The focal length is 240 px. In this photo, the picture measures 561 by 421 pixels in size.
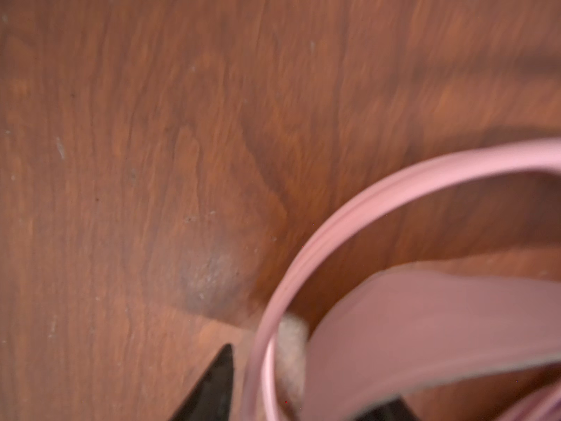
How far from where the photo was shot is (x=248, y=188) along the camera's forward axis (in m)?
0.095

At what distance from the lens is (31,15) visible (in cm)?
8.9

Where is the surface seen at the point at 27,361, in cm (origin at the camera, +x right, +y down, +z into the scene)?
(-12.6, 7.0, 12.3)

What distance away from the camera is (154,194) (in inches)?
3.88

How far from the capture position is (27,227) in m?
0.107

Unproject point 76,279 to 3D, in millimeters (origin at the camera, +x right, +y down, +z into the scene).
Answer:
(-91, 29, 110)

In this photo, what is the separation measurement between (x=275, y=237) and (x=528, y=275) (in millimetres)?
107

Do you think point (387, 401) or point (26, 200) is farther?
point (26, 200)

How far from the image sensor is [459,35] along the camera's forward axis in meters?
0.078

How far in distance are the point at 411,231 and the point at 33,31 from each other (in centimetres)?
15.4

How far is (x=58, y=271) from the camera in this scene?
4.33 inches

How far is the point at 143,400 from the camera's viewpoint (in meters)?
0.122

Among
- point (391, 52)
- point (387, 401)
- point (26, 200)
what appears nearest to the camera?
point (387, 401)

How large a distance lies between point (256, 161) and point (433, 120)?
0.066 metres

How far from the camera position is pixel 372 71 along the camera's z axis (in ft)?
0.270

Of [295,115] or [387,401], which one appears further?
[295,115]

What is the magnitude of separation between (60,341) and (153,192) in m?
0.089

